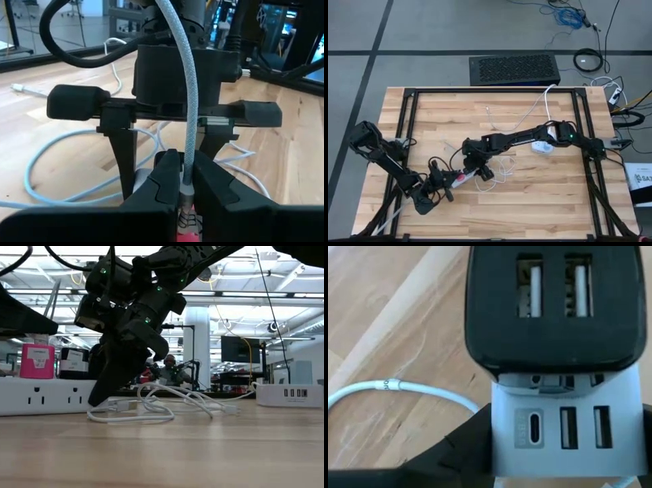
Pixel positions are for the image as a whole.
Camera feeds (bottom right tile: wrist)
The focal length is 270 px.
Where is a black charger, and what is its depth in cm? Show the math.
Location: (554, 296)
Opposite edges: (465, 298), (645, 298)
Size in pixels = 645 − 465 = 180 px
Physical size ≈ 3.8 cm
Distance from the camera = focal length × physical size / size in pixels = 270 × 3.8 / 180 = 5.7 cm
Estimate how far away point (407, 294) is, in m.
0.13
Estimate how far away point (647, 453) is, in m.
0.08
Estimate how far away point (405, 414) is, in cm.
11.9
